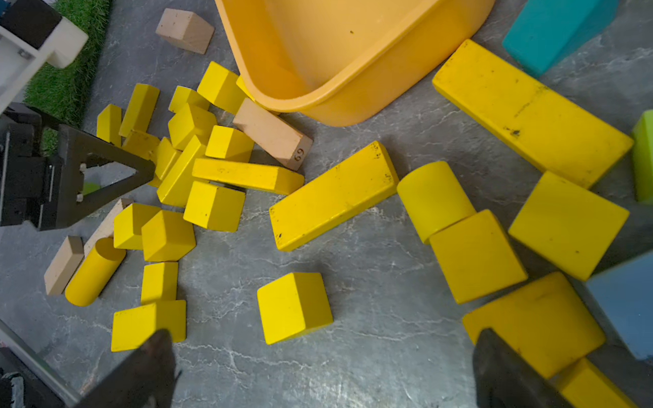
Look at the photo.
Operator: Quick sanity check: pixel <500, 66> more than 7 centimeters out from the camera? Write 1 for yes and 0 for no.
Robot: 1
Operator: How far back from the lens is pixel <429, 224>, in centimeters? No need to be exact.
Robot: About 17 centimeters.
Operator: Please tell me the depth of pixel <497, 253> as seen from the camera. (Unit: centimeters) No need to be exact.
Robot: It's 15 centimeters away.
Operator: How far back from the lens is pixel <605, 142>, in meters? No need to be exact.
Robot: Roughly 0.15 meters from the viewpoint.
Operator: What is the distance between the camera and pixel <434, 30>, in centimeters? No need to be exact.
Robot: 16 centimeters or so.
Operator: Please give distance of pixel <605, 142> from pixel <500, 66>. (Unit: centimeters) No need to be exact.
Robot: Straight line: 6 centimeters.
